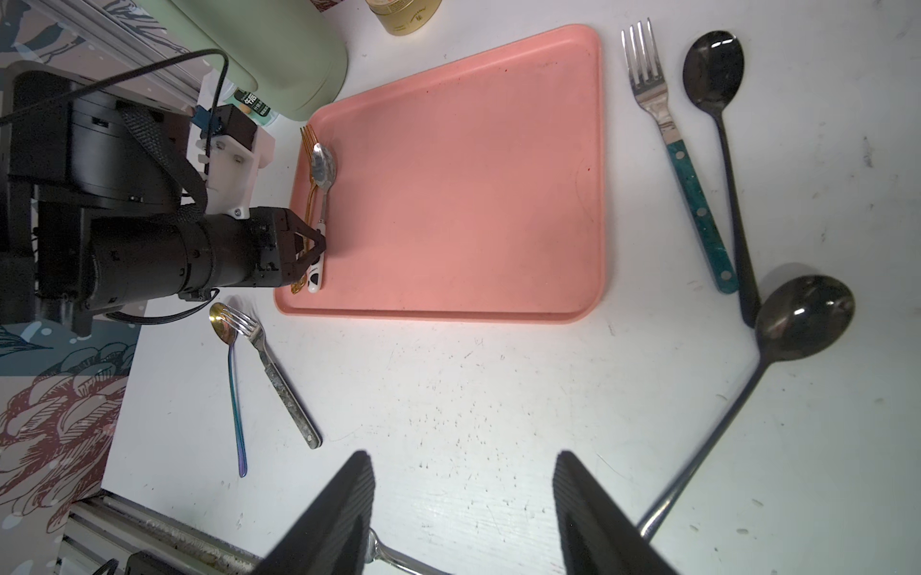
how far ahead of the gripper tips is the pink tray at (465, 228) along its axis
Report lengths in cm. 24.9 centimetres
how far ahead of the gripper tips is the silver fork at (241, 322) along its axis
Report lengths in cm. 29.4 centimetres
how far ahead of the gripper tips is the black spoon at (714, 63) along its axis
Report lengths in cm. 23.0 centimetres
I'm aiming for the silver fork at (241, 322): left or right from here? left
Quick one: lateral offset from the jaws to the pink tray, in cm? 0.2 centimetres right
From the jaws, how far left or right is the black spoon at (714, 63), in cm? 19.1 centimetres right
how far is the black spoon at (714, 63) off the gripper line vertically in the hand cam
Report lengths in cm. 11.9 centimetres up
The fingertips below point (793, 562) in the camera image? no
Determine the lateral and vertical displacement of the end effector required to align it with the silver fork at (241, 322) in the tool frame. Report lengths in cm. 29.2 centimetres left, 14.3 centimetres down
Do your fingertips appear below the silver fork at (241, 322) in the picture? yes
